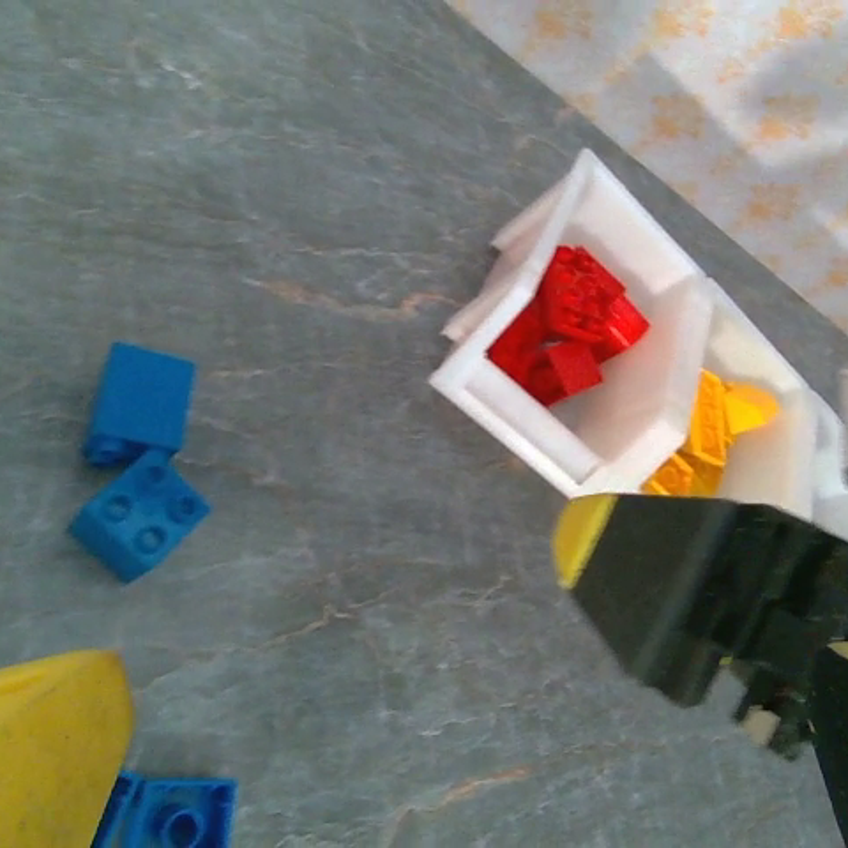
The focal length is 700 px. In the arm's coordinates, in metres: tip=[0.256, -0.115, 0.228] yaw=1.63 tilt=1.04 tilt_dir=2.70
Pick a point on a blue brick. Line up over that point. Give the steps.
Blue brick: at (143, 389)
Going straight down, the gripper lands at: (99, 711)
Offset right in the picture: about -0.011 m (measured in the arm's xy plane; from this camera angle, the point appears right of the landing spot)
Offset up in the picture: about 0.115 m
Picture right, in the arm's axes = (cos(yaw), sin(yaw)) = (cos(1.63), sin(1.63)) = (-0.059, 0.998)
Picture up, in the arm's axes = (-sin(yaw), cos(yaw)) = (-0.998, -0.059)
Move = offset right * picture right + offset up * picture up = -0.011 * (-0.059, 0.998) + 0.115 * (-0.998, -0.059) = (-0.114, -0.018) m
New position = tip + move = (0.256, -0.115) + (-0.114, -0.018) = (0.142, -0.133) m
Distance to move = sqrt((-0.114)^2 + (-0.018)^2) = 0.115 m
Lined up already (within 0.02 m)? 0.115 >= 0.02, so no
